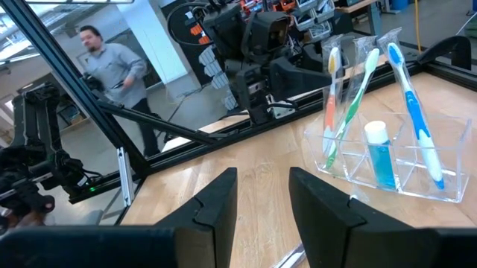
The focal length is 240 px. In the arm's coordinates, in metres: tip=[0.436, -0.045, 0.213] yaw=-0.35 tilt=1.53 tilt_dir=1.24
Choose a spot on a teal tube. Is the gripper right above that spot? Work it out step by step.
Teal tube: pixel (380, 160)
Spot straight below the gripper: below the picture
Gap right in the picture ≈ 0.115 m
Gap up in the picture ≈ 0.167 m
Picture right, in the arm's axes = (cos(yaw), sin(yaw)) = (cos(-0.35), sin(-0.35)) = (0.939, -0.343)
Picture up, in the arm's axes = (-sin(yaw), cos(yaw)) = (0.343, 0.939)
Move = gap right * picture right + gap up * picture up = 0.115 * (0.939, -0.343) + 0.167 * (0.343, 0.939) = (0.165, 0.117) m
New position = tip + move = (0.436, -0.045) + (0.165, 0.117) = (0.601, 0.072) m
Length of the move = sqrt(0.165^2 + 0.117^2) = 0.202 m
Lined up (within 0.02 m)? 0.202 >= 0.02, so no
